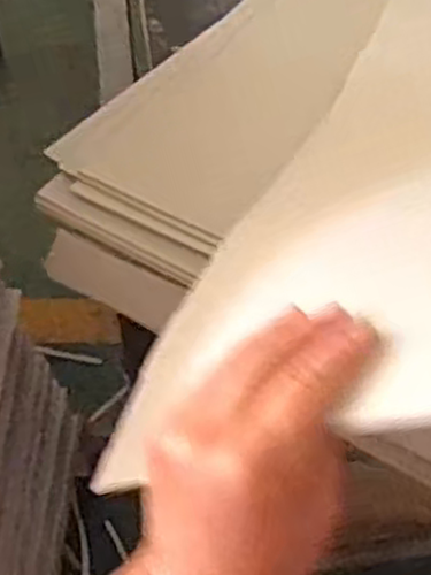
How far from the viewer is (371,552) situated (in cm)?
141.1

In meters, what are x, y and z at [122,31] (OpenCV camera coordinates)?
(-0.083, -0.232, 0.793)

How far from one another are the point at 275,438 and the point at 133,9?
1.986ft

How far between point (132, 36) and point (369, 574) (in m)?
0.99

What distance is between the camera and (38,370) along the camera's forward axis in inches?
49.90

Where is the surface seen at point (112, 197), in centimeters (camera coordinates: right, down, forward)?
(-7.1, -6.3, 60.7)

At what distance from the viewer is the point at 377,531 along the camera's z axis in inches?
55.53

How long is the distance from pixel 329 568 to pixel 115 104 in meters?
0.98

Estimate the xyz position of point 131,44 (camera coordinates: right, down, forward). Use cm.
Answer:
(-7.4, -21.7, 78.1)

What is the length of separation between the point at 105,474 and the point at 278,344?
0.12 metres

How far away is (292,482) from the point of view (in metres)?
0.31

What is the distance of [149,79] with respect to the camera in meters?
0.71

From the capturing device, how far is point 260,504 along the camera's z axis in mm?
300

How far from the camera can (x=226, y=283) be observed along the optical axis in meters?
0.50

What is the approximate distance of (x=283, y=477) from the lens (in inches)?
11.96

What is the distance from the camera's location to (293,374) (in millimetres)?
313

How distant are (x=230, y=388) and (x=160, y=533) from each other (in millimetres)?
64
